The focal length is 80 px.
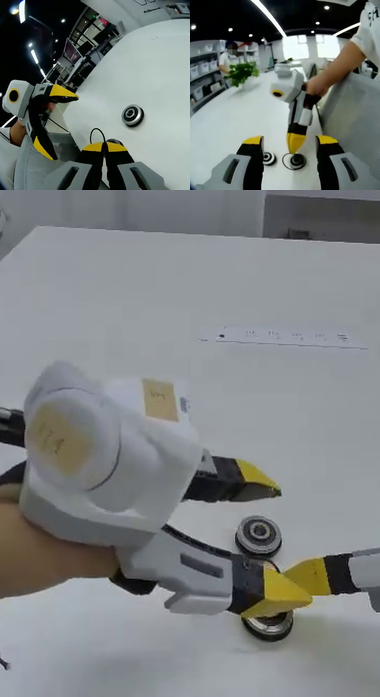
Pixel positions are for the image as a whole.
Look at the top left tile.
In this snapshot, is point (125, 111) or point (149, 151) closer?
point (149, 151)

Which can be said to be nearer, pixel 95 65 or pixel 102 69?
pixel 102 69

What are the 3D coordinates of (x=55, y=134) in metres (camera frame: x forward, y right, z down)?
(0.281, -0.163, 0.150)

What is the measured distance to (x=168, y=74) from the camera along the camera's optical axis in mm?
135

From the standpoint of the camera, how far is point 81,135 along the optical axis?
249mm

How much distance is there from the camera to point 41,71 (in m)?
3.936

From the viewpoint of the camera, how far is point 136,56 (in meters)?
0.287

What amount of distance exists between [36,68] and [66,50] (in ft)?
12.445

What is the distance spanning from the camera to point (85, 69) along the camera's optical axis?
2627mm

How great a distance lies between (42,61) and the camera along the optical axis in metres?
3.455

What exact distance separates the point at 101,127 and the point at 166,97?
170 millimetres

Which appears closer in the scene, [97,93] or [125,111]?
[125,111]

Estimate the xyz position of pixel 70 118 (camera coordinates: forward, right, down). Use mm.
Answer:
(394, -126, 117)

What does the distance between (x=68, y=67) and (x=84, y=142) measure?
17.099 ft

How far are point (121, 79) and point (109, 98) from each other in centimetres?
7.7

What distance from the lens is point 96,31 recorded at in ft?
9.030

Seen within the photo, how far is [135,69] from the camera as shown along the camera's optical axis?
246 millimetres
